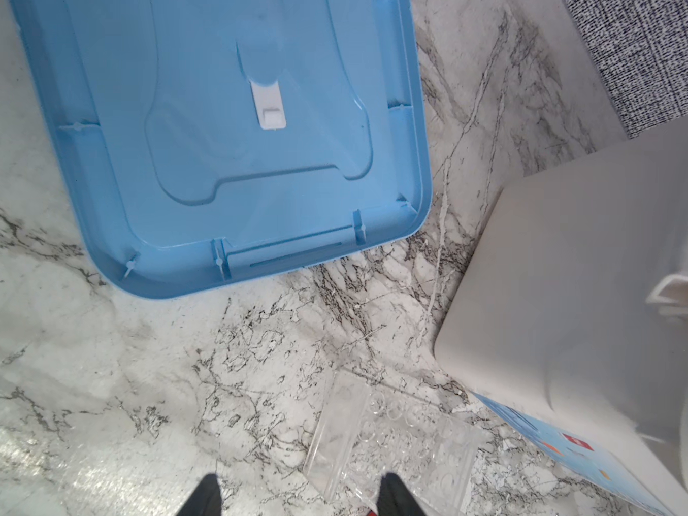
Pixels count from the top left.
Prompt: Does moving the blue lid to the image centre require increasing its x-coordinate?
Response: Yes.

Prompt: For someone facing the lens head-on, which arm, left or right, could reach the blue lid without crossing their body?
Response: Right.

